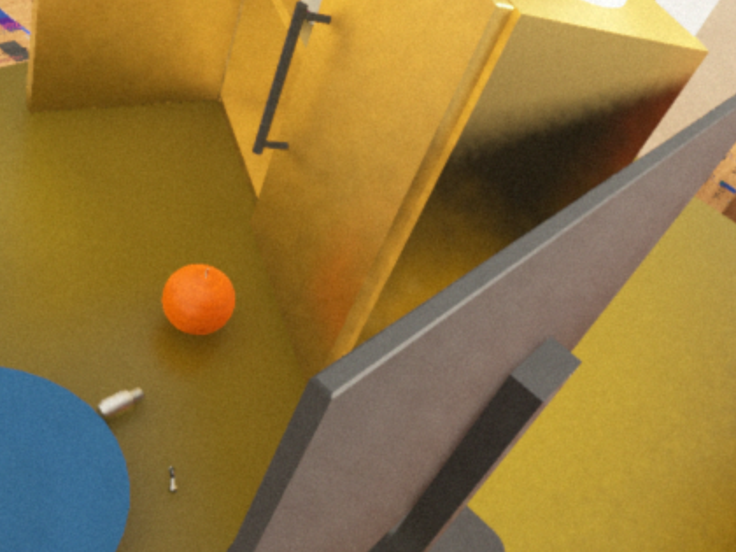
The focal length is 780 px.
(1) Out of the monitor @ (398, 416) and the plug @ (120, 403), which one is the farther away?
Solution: plug
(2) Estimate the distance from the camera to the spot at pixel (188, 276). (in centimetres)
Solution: 74.0
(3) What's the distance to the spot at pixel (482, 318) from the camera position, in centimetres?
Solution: 28.2
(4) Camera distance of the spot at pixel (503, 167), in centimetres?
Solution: 60.1
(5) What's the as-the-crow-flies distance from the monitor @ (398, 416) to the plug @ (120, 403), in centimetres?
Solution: 44.5
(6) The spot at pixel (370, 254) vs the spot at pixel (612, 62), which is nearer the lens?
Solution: spot at pixel (612, 62)
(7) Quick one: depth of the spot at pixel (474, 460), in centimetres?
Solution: 50.6
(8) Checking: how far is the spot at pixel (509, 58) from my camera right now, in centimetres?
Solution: 52.4
